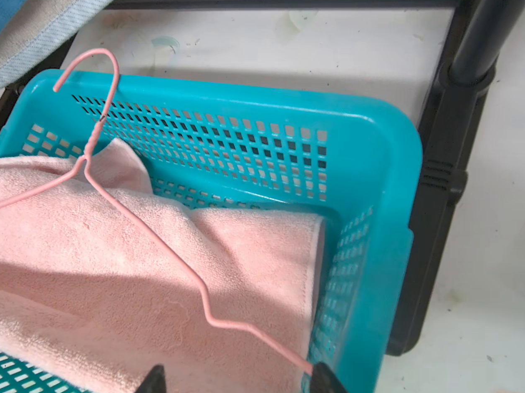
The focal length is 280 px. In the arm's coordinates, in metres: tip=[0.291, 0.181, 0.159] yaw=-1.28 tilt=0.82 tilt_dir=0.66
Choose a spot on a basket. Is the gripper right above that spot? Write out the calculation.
Basket: at (232, 146)
Going straight down, the gripper lands at: (297, 340)
Error right in the picture ≈ -0.041 m
Error up in the picture ≈ 0.136 m
Picture right, in the arm's axes = (cos(yaw), sin(yaw)) = (cos(-1.28), sin(-1.28)) = (0.287, -0.958)
Picture up, in the arm's axes = (-sin(yaw), cos(yaw)) = (0.958, 0.287)
Move = error right × picture right + error up × picture up = -0.041 × (0.287, -0.958) + 0.136 × (0.958, 0.287) = (0.119, 0.078) m
Target = tip + move = (0.291, 0.181) + (0.119, 0.078) = (0.410, 0.259) m
Length of the move = √(0.119² + 0.078²) = 0.142 m
Lined up (within 0.02 m)? 0.142 ≥ 0.02, so no
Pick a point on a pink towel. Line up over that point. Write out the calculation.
Pink towel: at (48, 278)
Going straight down, the gripper lands at: (297, 340)
Error right in the picture ≈ -0.213 m
Error up in the picture ≈ 0.043 m
Picture right, in the arm's axes = (cos(yaw), sin(yaw)) = (cos(-1.28), sin(-1.28)) = (0.287, -0.958)
Picture up, in the arm's axes = (-sin(yaw), cos(yaw)) = (0.958, 0.287)
Move = error right × picture right + error up × picture up = -0.213 × (0.287, -0.958) + 0.043 × (0.958, 0.287) = (-0.020, 0.216) m
Target = tip + move = (0.291, 0.181) + (-0.020, 0.216) = (0.271, 0.397) m
Length of the move = √((-0.020)² + 0.216²) = 0.217 m
Lined up to begin with (within 0.02 m)? 0.217 ≥ 0.02, so no
